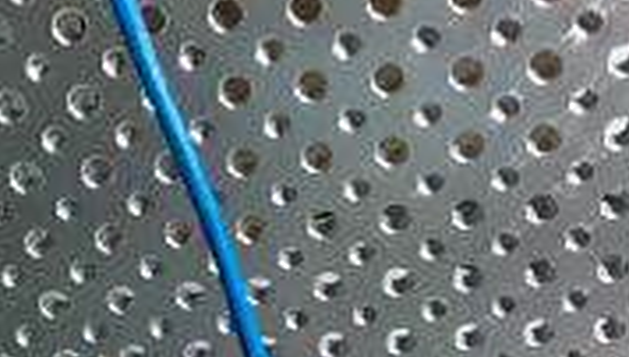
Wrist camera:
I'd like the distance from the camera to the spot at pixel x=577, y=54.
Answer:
0.277 m
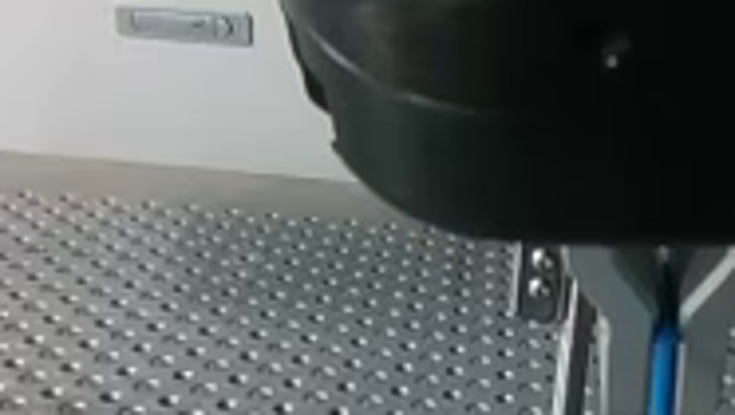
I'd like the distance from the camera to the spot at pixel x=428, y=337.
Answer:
0.502 m
